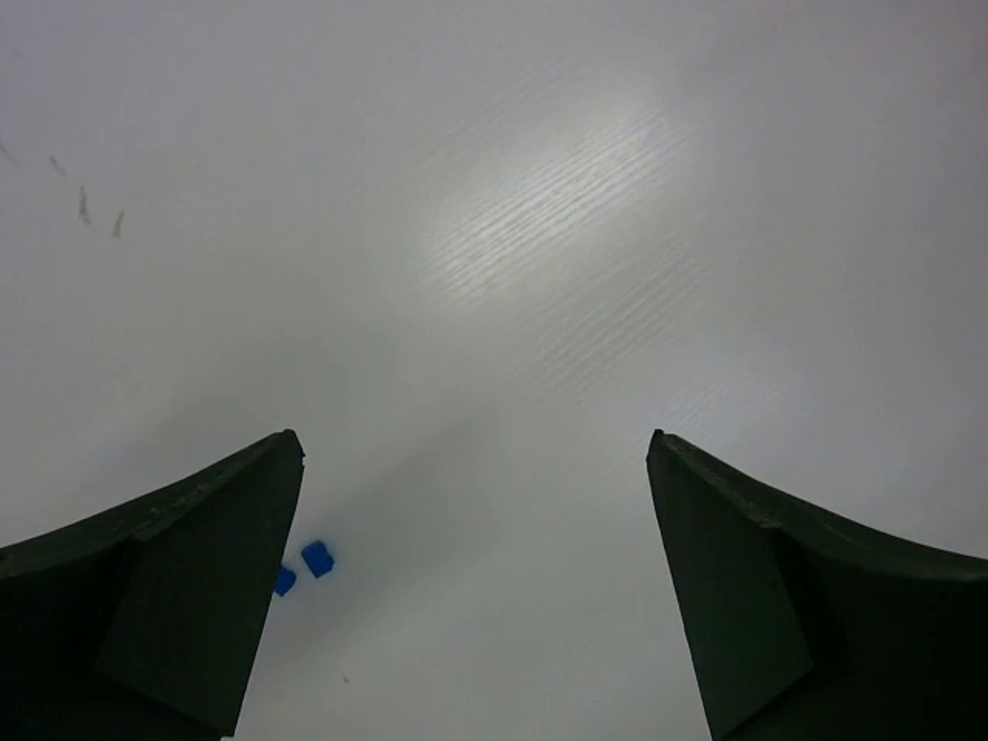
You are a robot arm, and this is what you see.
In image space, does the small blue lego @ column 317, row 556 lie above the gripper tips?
No.

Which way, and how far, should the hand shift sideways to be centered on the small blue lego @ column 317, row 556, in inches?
3.4in to the left.

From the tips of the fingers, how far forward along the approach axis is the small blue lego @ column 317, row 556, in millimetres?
~46mm.

